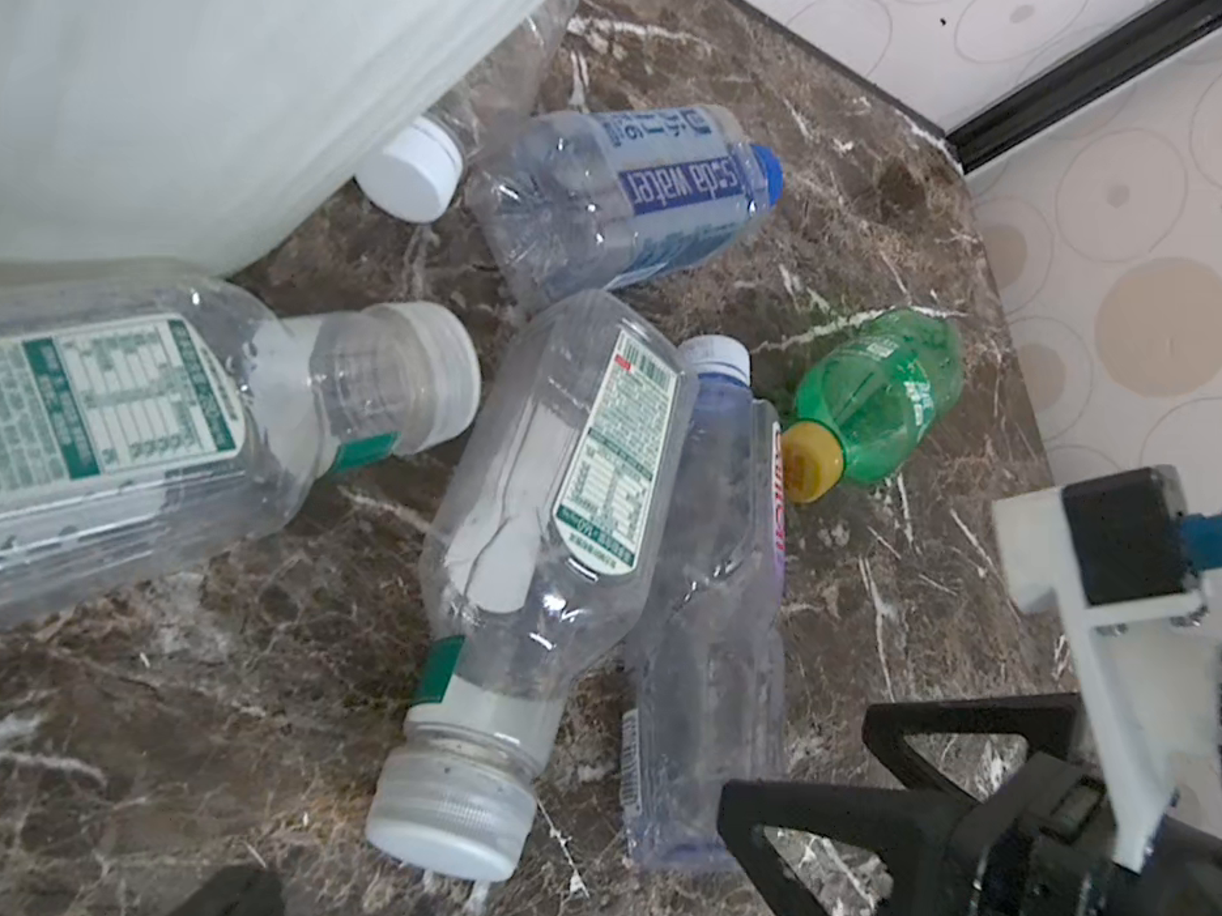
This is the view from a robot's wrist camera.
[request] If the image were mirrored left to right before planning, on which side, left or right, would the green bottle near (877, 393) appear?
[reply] Left
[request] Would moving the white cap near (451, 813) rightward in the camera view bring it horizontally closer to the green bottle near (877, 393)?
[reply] Yes
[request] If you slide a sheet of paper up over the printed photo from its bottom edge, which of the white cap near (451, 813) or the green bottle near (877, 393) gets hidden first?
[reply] The white cap
